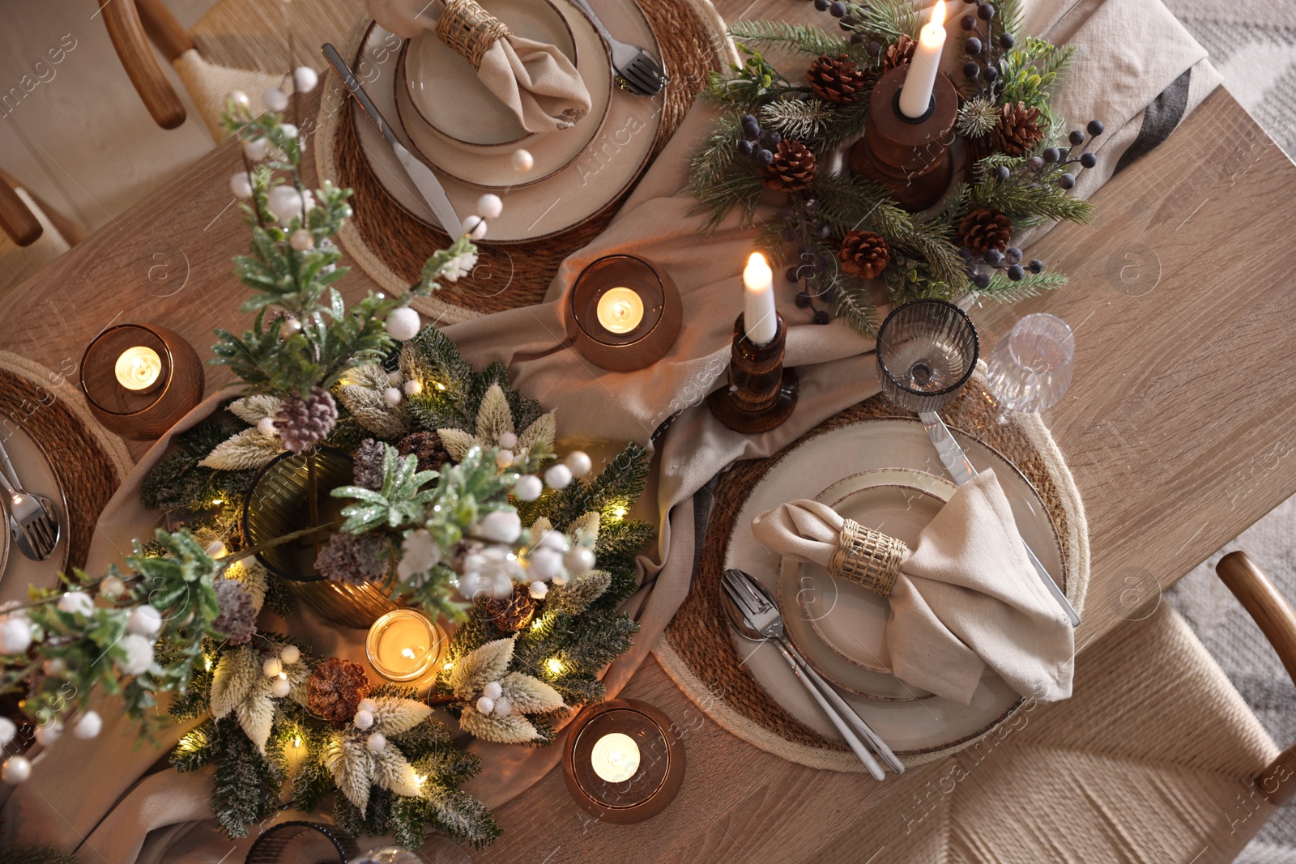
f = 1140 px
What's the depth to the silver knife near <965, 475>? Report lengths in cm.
Approximately 94.5 cm
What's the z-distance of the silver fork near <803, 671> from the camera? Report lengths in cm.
Approximately 91.2 cm
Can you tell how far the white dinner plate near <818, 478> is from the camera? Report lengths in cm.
Approximately 96.0 cm
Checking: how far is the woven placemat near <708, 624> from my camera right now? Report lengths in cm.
Approximately 95.0 cm
